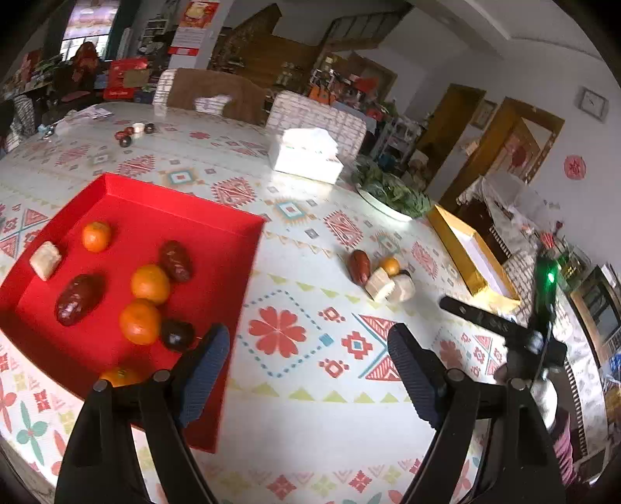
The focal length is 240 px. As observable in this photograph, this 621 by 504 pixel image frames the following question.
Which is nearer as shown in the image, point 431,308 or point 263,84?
point 431,308

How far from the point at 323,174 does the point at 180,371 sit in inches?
18.09

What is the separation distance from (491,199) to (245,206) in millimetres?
1863

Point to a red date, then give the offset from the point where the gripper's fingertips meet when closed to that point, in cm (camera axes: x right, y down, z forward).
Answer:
(359, 266), offset (6.2, -2.8, 15.6)

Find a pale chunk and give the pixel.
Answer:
[45, 260]

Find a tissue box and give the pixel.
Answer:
(307, 155)

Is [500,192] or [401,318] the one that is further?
[500,192]

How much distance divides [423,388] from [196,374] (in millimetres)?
82

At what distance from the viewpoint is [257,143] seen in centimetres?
52.2

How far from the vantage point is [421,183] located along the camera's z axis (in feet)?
10.251

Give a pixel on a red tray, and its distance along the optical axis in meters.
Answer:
(217, 221), 0.261 meters

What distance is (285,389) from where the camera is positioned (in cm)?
17.5

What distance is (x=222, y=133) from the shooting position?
0.497m

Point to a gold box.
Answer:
(470, 252)

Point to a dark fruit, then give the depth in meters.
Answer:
(177, 334), 0.146 meters

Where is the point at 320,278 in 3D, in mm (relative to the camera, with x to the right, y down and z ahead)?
(13, 20, 283)

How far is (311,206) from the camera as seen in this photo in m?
0.395

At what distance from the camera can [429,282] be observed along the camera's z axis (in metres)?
0.379

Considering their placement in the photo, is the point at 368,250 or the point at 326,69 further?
the point at 326,69

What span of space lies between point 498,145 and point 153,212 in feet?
10.676

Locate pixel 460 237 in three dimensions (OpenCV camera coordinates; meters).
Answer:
(0.479, -0.078, 0.648)

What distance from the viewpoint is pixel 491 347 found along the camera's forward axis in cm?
32.4

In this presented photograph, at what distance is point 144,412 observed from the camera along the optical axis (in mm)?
48
